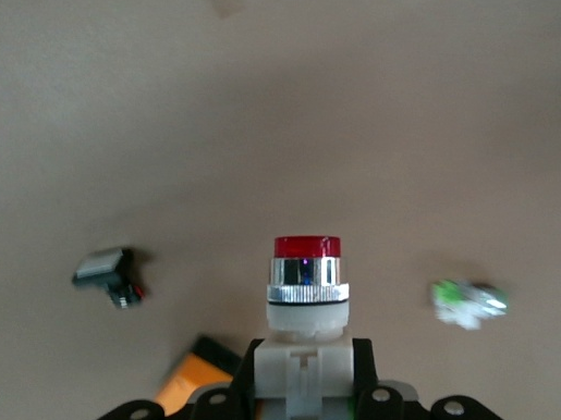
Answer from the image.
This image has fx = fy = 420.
[request] Nearer to camera: the white cap, or the red button?
(A) the white cap
(B) the red button
[reply] (B)
[request] Grasp planning: width of the green-tipped switch?
(A) 2.9 cm
(B) 10.6 cm
(C) 4.5 cm
(D) 6.9 cm
[reply] (C)
[request] From end to end, how long is the green-tipped switch?
(A) 7.0 cm
(B) 1.7 cm
(C) 3.5 cm
(D) 14.2 cm
[reply] (A)
[request] Give me the range from the camera to the green-tipped switch.
(A) 39.4 cm
(B) 11.2 cm
(C) 17.0 cm
(D) 25.9 cm
[reply] (A)
